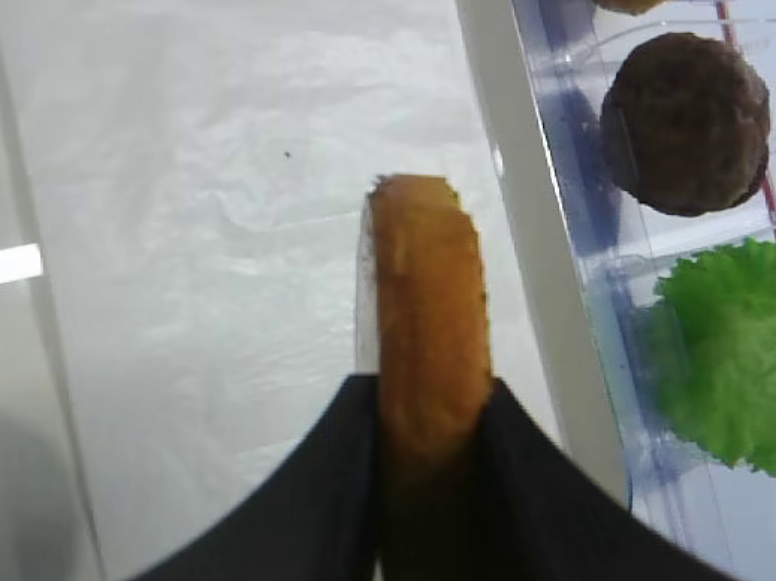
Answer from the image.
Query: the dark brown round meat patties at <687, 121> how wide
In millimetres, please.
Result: About 85 millimetres.
